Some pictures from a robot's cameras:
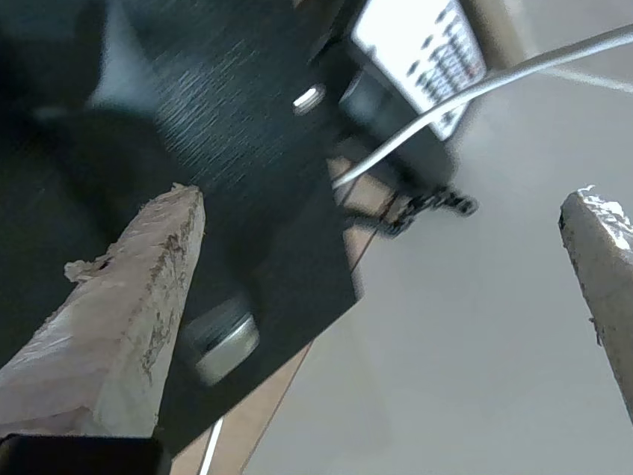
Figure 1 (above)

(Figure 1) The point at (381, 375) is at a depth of 479 mm.
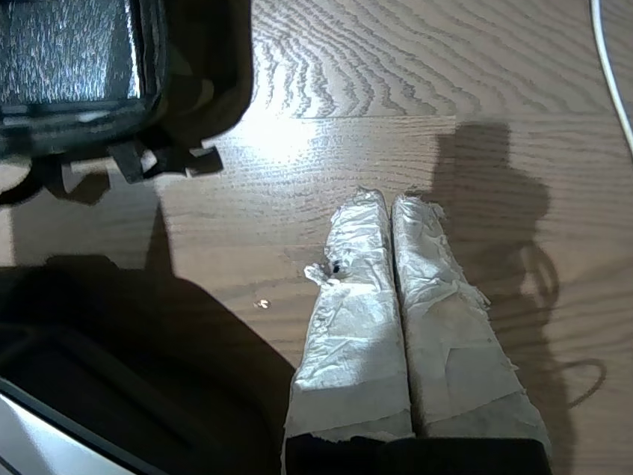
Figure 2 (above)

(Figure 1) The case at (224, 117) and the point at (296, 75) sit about 34 mm from each other.
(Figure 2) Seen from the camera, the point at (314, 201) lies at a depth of 510 mm.
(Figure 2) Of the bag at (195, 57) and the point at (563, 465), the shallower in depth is the bag at (195, 57).
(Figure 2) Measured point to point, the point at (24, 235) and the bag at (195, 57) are 304 mm apart.
